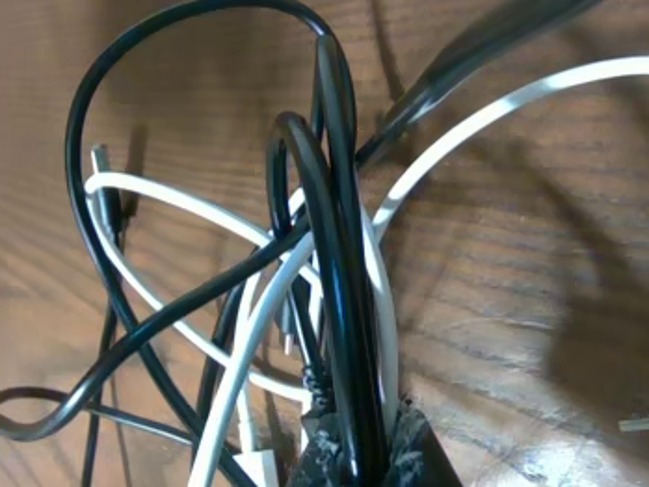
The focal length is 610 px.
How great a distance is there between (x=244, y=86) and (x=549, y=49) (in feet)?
0.323

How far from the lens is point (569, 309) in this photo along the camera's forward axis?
11.7 cm

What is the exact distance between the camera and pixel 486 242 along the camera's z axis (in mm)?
130

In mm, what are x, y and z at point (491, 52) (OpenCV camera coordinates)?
(36, -41, 130)

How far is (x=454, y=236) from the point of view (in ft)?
0.444

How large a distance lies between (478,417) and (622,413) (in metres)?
0.030

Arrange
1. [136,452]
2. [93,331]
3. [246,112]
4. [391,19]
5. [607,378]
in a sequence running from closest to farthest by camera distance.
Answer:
1. [607,378]
2. [391,19]
3. [246,112]
4. [136,452]
5. [93,331]

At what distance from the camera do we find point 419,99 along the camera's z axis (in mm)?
141

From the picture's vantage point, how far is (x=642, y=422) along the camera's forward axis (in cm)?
10.5

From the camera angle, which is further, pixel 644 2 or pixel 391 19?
pixel 391 19

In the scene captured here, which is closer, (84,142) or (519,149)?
(519,149)

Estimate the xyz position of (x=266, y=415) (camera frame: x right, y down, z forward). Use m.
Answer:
(-0.016, 0.049, 0.172)

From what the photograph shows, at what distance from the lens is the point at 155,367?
0.192 m

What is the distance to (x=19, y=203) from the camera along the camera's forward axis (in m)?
0.301

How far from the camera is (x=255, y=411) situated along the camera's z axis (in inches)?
6.88

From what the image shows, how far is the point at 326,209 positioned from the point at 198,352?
0.391 ft

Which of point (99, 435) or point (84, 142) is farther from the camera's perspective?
point (84, 142)

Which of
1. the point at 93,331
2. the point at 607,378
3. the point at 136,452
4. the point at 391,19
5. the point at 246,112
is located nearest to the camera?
the point at 607,378

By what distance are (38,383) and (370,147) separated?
20.4cm

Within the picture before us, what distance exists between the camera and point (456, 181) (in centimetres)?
13.6

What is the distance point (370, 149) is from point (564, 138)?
4.8 centimetres

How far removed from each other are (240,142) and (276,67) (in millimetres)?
25

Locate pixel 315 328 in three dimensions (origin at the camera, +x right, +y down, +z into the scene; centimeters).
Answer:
(-0.2, 2.0, 14.3)
